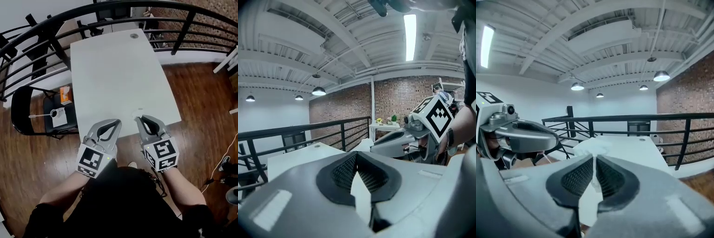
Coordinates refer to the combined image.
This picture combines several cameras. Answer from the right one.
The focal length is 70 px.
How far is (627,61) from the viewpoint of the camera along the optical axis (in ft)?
6.766

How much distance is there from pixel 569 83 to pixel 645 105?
5.554m

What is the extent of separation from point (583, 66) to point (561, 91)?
174.0 centimetres

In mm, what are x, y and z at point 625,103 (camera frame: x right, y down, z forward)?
(2353, -1192, 5519)

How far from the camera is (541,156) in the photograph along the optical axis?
69.1cm

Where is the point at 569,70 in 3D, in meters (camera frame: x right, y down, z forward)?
(-1.150, -2.161, 2.884)

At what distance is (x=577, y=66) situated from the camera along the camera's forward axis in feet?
8.839

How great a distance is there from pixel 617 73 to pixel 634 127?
14.962ft

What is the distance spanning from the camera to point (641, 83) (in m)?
4.800

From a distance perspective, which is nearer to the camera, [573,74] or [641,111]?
[573,74]

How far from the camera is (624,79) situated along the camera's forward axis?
3774 millimetres

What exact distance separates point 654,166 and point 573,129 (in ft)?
8.543

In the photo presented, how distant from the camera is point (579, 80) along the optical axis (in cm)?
416.5

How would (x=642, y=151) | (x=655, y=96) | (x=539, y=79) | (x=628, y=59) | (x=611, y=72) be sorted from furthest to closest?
(x=655, y=96) → (x=611, y=72) → (x=539, y=79) → (x=628, y=59) → (x=642, y=151)

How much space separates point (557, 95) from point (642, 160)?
397.9 centimetres

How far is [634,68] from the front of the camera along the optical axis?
3.011 m

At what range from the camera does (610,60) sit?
2.182 meters

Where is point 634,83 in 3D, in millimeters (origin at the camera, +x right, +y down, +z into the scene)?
(2972, -2702, 4970)

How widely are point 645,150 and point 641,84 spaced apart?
6.064 meters

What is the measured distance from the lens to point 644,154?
443 mm

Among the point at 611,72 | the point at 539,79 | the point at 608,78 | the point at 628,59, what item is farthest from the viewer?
the point at 608,78

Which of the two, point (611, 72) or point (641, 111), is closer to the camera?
point (611, 72)

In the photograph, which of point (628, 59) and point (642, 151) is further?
point (628, 59)
